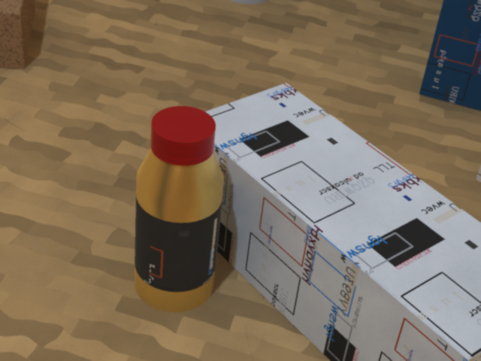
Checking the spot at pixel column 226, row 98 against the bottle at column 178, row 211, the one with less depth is the bottle at column 178, row 211.
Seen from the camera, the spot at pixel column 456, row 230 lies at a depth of forty-one centimetres.
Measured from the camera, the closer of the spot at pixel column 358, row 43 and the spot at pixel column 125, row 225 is the spot at pixel column 125, row 225.
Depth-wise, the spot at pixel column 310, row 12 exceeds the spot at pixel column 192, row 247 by thirty-one centimetres.
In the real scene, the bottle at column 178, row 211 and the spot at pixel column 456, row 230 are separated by thirteen centimetres, point to point.
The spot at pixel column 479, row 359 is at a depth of thirty-six centimetres.
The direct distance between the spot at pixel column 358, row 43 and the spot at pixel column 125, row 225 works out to twenty-nine centimetres.
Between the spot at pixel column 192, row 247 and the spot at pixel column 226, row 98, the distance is twenty-one centimetres.
